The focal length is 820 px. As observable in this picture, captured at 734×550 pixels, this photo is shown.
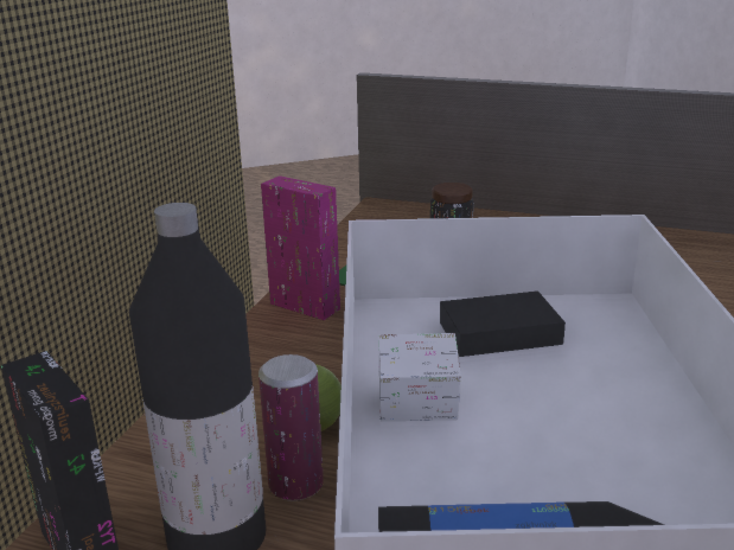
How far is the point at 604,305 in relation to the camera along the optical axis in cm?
112.0

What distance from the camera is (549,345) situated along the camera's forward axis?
102.2 cm

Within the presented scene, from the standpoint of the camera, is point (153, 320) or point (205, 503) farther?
point (205, 503)

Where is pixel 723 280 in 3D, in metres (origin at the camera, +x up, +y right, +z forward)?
(-0.008, 0.521, 1.190)

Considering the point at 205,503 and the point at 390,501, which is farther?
the point at 390,501

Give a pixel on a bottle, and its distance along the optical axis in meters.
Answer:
(198, 397), 0.627 meters

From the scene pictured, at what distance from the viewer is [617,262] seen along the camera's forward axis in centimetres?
113.1

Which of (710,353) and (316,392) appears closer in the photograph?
(316,392)

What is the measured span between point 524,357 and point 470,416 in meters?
0.15

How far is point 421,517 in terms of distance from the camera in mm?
639

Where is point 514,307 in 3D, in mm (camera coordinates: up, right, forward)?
(-42, 189, 1049)

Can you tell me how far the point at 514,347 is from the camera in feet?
3.32

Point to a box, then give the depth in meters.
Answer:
[301, 245], 1.075 meters

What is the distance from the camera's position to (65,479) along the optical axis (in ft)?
2.08

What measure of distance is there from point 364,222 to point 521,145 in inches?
16.97

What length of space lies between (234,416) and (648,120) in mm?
944

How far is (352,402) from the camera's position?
3.019 feet

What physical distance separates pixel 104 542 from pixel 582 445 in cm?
46.9

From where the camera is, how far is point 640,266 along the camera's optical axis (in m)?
1.11
